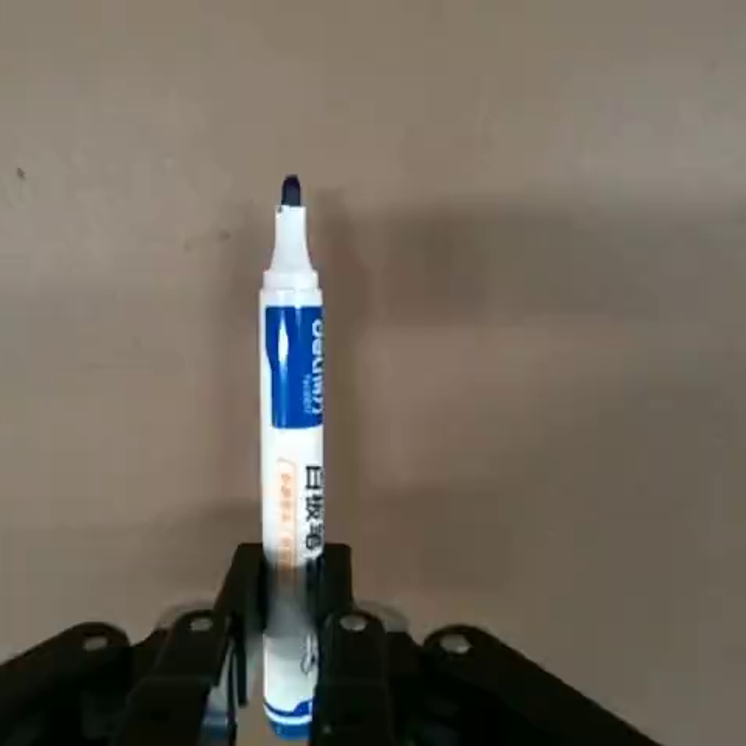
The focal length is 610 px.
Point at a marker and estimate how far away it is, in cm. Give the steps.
Position in the image: (292, 451)
Edges: (260, 456), (322, 455)
Size in pixels = √((322 - 260)² + (456 - 455)²) = 62 px
True size ≈ 1.5 cm
Distance from the camera = focal length · true size / size in pixels = 610 · 1.5 / 62 = 14.8 cm
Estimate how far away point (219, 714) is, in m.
0.102
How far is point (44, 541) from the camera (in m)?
0.184
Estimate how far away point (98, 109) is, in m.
0.158
